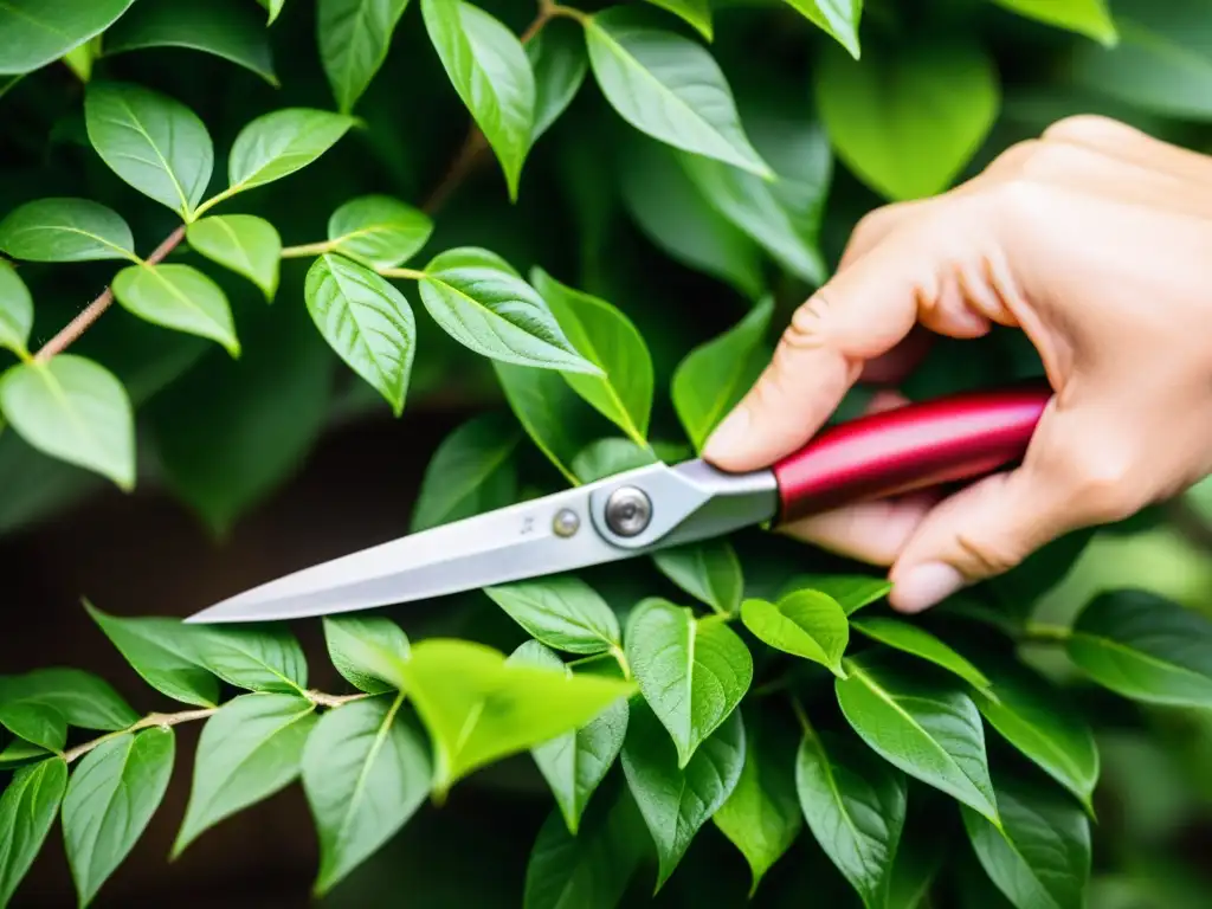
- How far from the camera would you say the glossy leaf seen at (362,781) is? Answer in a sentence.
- In this image, the depth of the glossy leaf seen at (362,781) is roughly 32.4 centimeters.
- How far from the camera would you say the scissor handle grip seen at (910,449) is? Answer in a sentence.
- In this image, the depth of the scissor handle grip seen at (910,449) is roughly 38.6 centimeters.
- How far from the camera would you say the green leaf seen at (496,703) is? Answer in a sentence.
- In this image, the depth of the green leaf seen at (496,703) is roughly 29.8 centimeters.
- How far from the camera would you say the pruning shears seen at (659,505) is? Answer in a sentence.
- In this image, the depth of the pruning shears seen at (659,505) is roughly 38.3 centimeters.
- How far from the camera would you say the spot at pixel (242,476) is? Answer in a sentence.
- In this image, the depth of the spot at pixel (242,476) is roughly 47.9 centimeters.
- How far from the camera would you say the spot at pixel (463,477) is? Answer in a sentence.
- In this image, the depth of the spot at pixel (463,477) is roughly 41.2 centimeters.
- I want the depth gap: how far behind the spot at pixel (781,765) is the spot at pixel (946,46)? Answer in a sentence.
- The spot at pixel (946,46) is farther from the camera than the spot at pixel (781,765) by 8.7 centimeters.
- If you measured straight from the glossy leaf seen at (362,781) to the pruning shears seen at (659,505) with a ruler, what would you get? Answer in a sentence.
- A straight line from the glossy leaf seen at (362,781) to the pruning shears seen at (659,505) would be 10.1 centimeters long.
